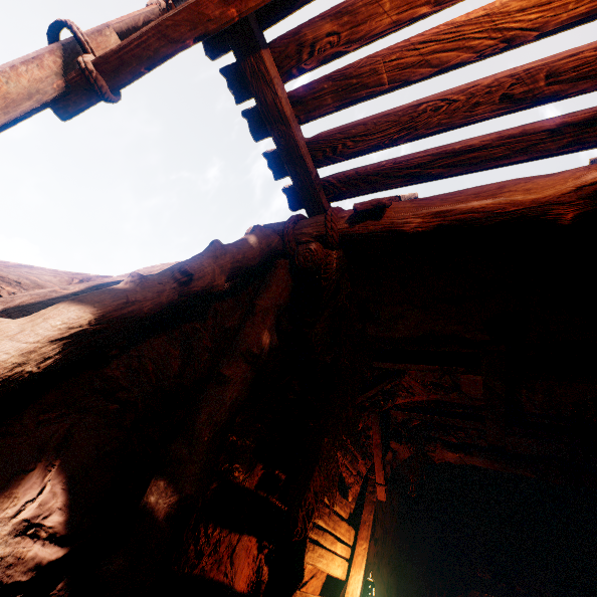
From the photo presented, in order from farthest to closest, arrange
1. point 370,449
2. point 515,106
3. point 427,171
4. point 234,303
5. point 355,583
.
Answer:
point 370,449 > point 355,583 > point 234,303 > point 427,171 > point 515,106

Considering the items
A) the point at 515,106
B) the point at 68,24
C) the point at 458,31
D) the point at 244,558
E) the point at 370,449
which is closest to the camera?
the point at 68,24

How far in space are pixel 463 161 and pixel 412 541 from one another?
12117mm

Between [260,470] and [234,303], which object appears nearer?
[234,303]

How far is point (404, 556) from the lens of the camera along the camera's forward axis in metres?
9.76

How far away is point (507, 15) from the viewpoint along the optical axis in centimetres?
228

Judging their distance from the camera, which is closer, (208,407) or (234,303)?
(208,407)

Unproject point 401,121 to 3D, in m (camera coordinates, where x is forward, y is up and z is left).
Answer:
(2.98, 1.64, -0.95)

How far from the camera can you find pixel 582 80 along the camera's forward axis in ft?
7.83

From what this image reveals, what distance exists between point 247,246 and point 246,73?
62.9 inches

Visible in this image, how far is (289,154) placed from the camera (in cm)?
347

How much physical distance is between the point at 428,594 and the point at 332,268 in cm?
1380

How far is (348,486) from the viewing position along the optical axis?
5.82 meters

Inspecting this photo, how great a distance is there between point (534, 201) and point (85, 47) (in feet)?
11.3

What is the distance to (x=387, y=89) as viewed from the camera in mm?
2855

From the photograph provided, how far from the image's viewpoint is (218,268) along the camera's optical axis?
299cm

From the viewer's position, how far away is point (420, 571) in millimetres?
10945

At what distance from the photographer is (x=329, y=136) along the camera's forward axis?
3309 mm

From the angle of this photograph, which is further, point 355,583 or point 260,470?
point 355,583

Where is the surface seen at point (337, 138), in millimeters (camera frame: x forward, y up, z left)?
(3299, 1639, -396)

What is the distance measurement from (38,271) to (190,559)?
4.30m

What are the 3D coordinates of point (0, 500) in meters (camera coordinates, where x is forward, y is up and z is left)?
(1.74, -1.09, 1.61)

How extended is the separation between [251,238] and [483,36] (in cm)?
259
